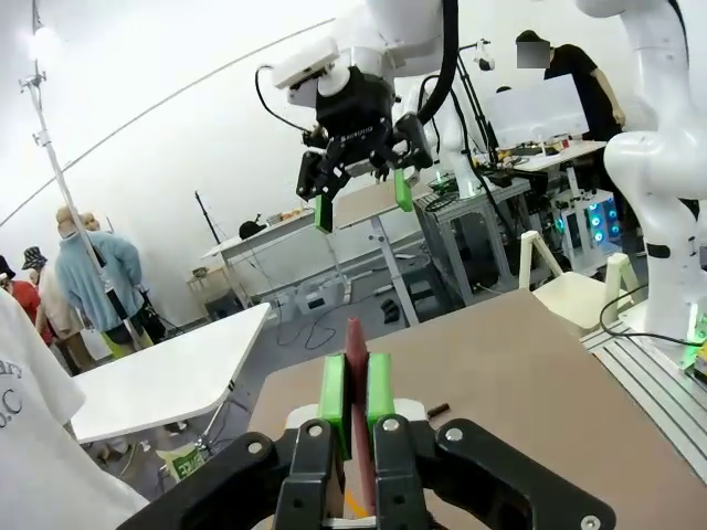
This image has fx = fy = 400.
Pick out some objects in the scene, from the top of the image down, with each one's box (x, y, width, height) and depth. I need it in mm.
metal light stand: [457, 40, 41, 128], 2609 mm
white monitor: [484, 74, 105, 74], 2160 mm
white folding table: [514, 140, 92, 135], 2366 mm
white folding table: [334, 179, 97, 147], 2597 mm
white folding table: [201, 210, 150, 94], 3457 mm
white chair: [519, 231, 120, 105], 1009 mm
blue fuzzy jacket: [55, 232, 88, 100], 2150 mm
white folding table: [72, 304, 198, 140], 1032 mm

